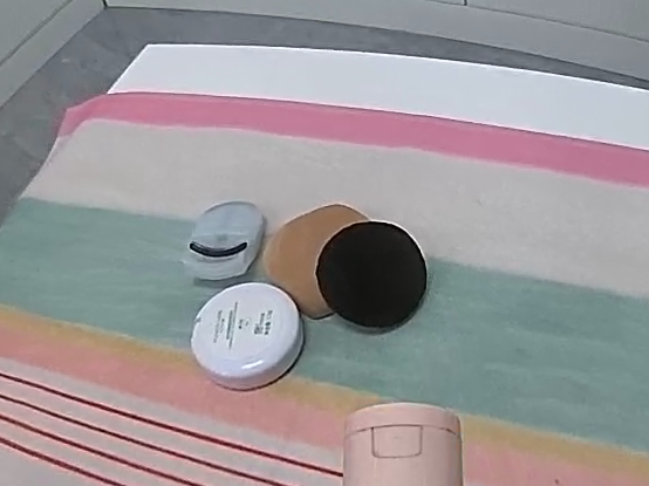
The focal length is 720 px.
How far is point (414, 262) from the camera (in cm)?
35.7
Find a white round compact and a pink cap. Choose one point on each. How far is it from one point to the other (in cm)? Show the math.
White round compact: at (250, 334), depth ≈ 35.1 cm
Pink cap: at (400, 450), depth ≈ 11.4 cm
Offset across the image ≈ 7.5 cm
Depth offset = 35.1 - 11.4 = 23.7 cm
Distance = sqrt(offset across the image^2 + depth offset^2) = sqrt(7.5^2 + 23.7^2) = 24.9 cm
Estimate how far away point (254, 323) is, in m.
0.355
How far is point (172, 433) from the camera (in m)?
0.344
